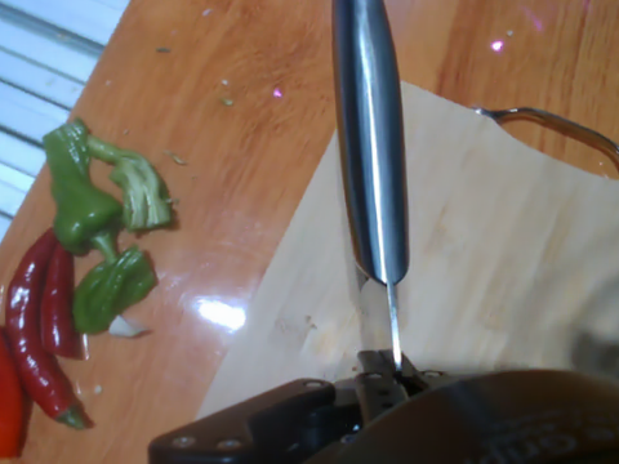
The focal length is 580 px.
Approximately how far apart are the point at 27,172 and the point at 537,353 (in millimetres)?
307

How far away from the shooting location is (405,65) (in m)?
0.361

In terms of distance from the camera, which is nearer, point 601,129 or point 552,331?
point 552,331

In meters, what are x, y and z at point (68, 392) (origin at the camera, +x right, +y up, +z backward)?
(-0.130, -0.087, -0.310)

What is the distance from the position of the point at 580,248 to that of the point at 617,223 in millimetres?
25

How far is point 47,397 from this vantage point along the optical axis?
30.4 centimetres

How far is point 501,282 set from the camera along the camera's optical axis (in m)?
0.322

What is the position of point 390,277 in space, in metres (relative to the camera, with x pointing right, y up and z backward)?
(0.025, -0.014, -0.180)

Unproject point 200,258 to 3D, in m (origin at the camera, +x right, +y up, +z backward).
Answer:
(-0.063, -0.015, -0.335)

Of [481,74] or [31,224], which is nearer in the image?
[31,224]

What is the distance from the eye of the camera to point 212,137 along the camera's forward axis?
34.9 centimetres

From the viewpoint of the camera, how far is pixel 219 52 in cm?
36.0

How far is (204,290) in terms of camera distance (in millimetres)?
331

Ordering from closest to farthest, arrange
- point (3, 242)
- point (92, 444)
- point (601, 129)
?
point (92, 444)
point (3, 242)
point (601, 129)

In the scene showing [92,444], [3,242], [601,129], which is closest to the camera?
[92,444]

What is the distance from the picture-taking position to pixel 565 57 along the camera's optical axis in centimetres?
36.5

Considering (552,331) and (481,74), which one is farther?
(481,74)

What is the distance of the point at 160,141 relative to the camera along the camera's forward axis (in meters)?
0.348

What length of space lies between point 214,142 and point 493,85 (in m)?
0.172

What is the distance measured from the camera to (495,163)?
336 millimetres

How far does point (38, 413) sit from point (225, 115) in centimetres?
20.0

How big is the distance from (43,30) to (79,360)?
0.678ft

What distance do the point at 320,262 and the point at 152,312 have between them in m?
0.100
